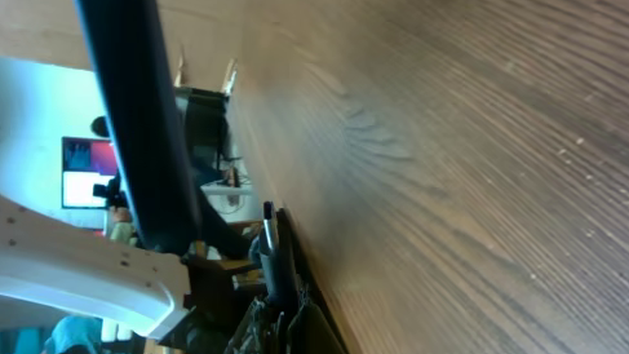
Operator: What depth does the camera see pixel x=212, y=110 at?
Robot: About 335.4 cm
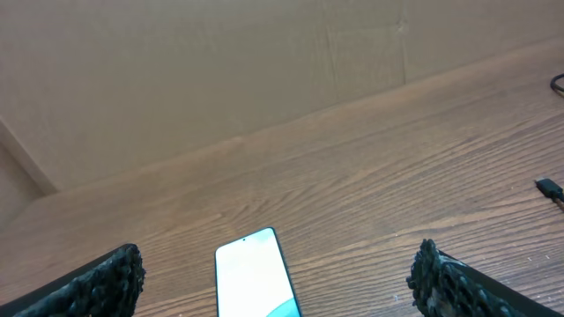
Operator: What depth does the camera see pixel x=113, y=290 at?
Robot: About 8.0 cm
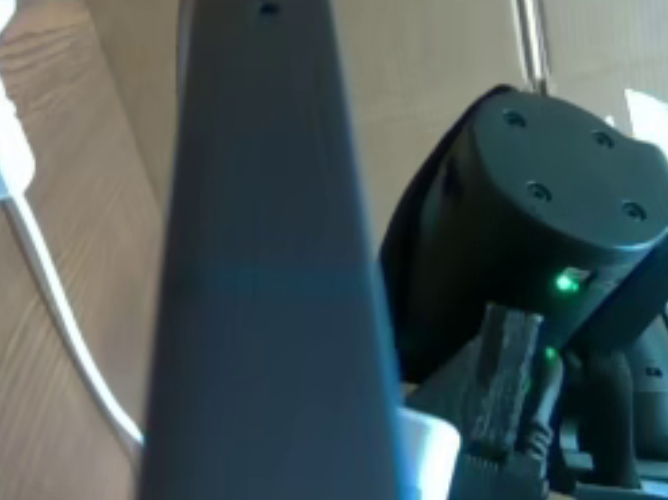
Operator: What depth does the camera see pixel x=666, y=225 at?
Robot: About 22.7 cm
